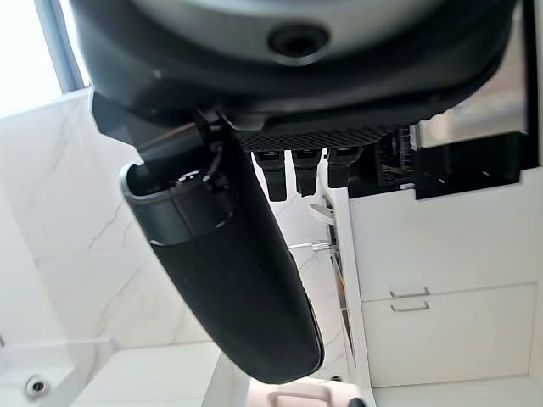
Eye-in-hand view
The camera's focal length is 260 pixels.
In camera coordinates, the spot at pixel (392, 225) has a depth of 885mm.
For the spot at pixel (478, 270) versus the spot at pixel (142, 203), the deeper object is the spot at pixel (478, 270).
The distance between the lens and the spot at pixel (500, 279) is 897mm.
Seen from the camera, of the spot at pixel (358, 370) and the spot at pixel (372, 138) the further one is the spot at pixel (358, 370).
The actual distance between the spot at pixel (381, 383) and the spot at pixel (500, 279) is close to 603mm.
